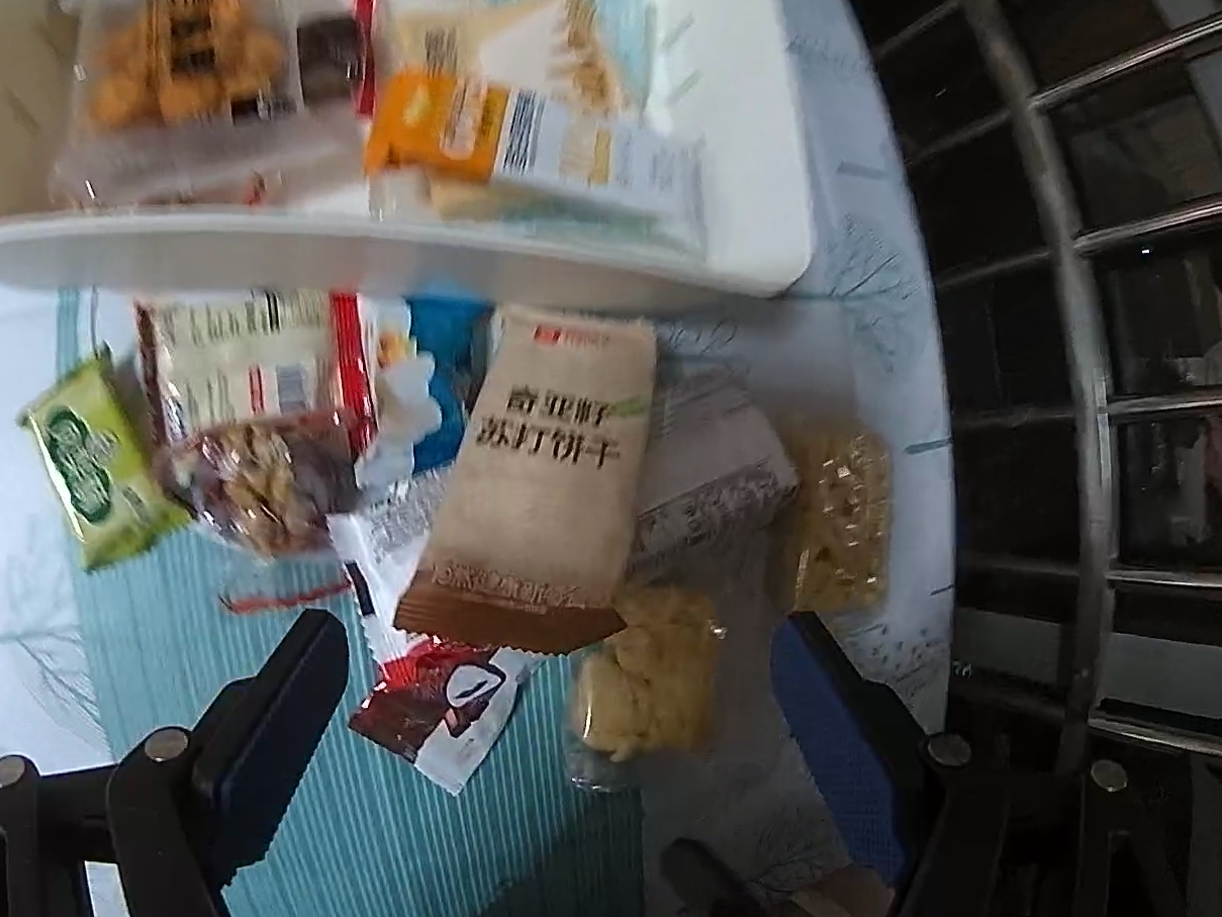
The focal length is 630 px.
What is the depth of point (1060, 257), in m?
0.328
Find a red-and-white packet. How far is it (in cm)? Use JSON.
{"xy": [446, 705], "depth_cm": 22.8}
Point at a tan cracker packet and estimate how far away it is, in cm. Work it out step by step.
Location: (547, 477)
Edges: (453, 468), (636, 493)
Size in pixels = sqrt((636 - 453)**2 + (493 - 468)**2) = 185 px
True size ~ 5.8 cm
Distance from the camera = focal length * true size / size in pixels = 630 * 5.8 / 185 = 19.8 cm
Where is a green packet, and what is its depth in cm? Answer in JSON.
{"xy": [92, 467], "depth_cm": 18.4}
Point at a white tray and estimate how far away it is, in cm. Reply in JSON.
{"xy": [355, 245], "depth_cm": 16.2}
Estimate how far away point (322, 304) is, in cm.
21.9
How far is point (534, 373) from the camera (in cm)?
21.7
